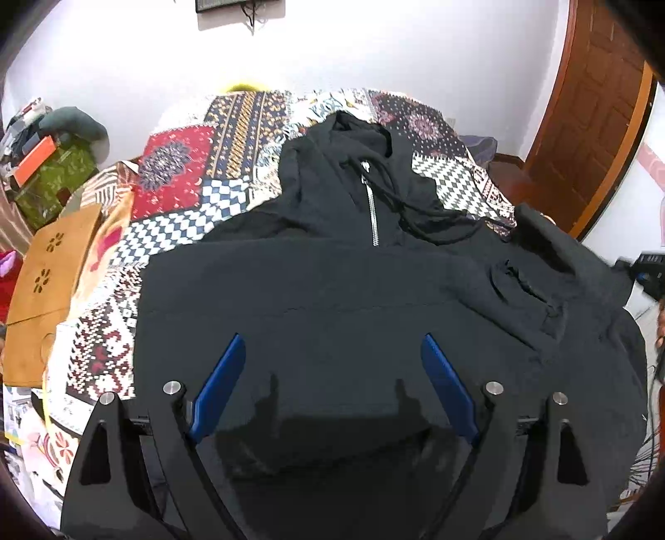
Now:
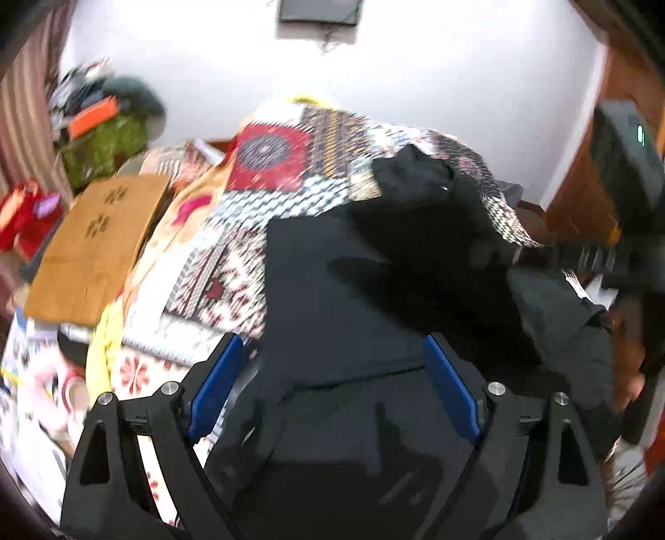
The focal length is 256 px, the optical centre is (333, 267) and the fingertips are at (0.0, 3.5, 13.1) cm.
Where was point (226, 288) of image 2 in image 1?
[110, 354]
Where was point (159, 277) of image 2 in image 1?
[60, 353]
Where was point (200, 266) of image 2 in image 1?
[86, 334]
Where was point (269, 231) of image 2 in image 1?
[144, 276]
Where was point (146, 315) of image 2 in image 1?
[57, 393]
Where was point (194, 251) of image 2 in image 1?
[82, 314]
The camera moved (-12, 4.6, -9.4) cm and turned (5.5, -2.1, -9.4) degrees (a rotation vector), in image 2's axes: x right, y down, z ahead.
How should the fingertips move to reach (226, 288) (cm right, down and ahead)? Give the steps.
Match in image 1: (110, 354)
Lens distortion: too large to triangulate
Depth ≈ 27.2 cm
Right of the camera ≈ -12.1 cm
Down from the camera ≈ 2.4 cm
From the fingertips = (right, down, depth) - fingertips = (-12.1, 2.4, 27.2) - (0.0, 3.5, 13.1) = (-12.1, -1.1, 14.1) cm
Between the fingers? no
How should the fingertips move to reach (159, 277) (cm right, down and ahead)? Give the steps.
Match in image 1: (60, 353)
Lens distortion: too large to triangulate
Depth ≈ 24.5 cm
Right of the camera ≈ -20.0 cm
Down from the camera ≈ 1.2 cm
From the fingertips = (right, down, depth) - fingertips = (-20.0, 1.2, 24.5) - (0.0, 3.5, 13.1) = (-20.0, -2.3, 11.4) cm
Between the fingers? no
